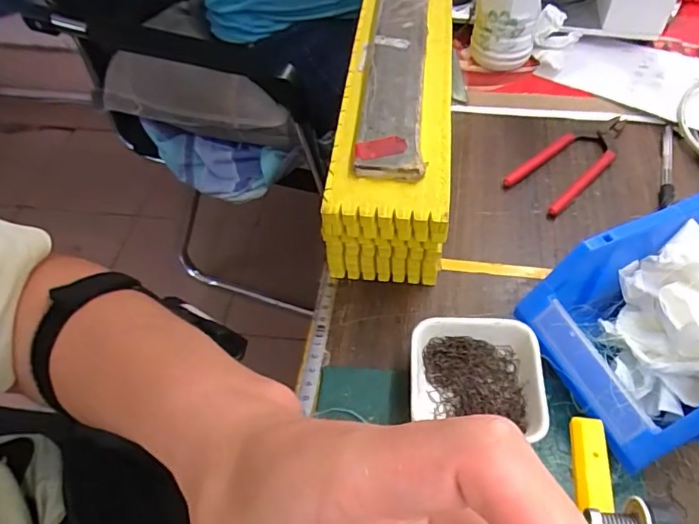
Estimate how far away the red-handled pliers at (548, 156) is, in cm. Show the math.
Edge pixels: (502, 188), (624, 121)
Actual size across the view ≈ 12.8 cm
Size in the image = √((624 − 502)² + (188 − 121)²) = 139 px
Focal length ≈ 520 px
Distance from the camera = focal length × actual size / size in the image = 520 × 12.8 / 139 = 47.9 cm
